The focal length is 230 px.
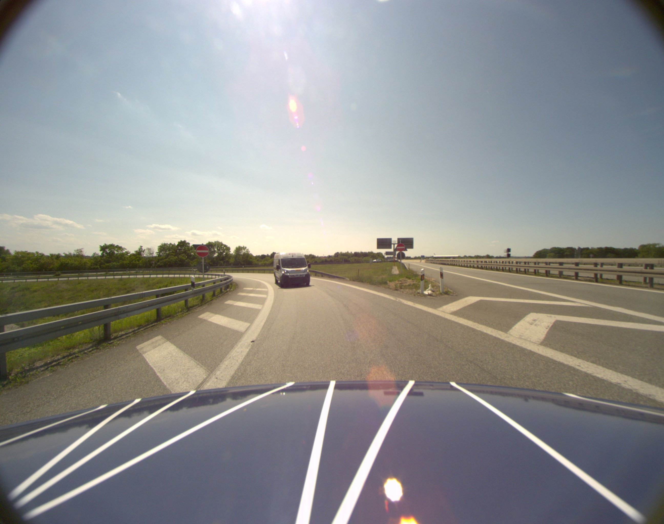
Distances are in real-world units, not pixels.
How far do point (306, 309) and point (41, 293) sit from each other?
6411cm

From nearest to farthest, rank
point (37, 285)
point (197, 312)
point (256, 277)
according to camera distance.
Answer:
point (197, 312) → point (256, 277) → point (37, 285)

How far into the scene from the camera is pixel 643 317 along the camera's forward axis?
5.46 meters

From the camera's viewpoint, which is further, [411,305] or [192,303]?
[192,303]

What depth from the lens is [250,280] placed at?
87.9ft

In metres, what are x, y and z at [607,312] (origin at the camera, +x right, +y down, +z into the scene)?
(7.04, 1.24, 5.98)

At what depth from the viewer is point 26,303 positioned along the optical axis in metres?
39.4

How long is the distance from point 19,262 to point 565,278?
121 metres

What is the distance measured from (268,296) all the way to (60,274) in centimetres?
8150

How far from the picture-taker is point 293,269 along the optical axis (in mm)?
16096

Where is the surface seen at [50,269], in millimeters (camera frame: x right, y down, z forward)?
(-82823, 1361, 68184)

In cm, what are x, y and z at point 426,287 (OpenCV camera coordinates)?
(450, 110, 1125)

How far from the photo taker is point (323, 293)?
40.1 feet

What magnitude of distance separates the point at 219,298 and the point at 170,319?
5075mm

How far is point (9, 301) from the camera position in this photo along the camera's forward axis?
128ft

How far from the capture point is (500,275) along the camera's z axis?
17.5 metres

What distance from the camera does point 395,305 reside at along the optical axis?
328 inches

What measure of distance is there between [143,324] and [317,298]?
6256 mm

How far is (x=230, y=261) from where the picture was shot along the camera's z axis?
7692 cm

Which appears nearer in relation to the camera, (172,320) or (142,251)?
(172,320)

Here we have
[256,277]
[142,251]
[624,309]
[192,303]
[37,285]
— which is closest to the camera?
[624,309]

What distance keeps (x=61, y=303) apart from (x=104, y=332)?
53453 millimetres

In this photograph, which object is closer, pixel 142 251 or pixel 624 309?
pixel 624 309
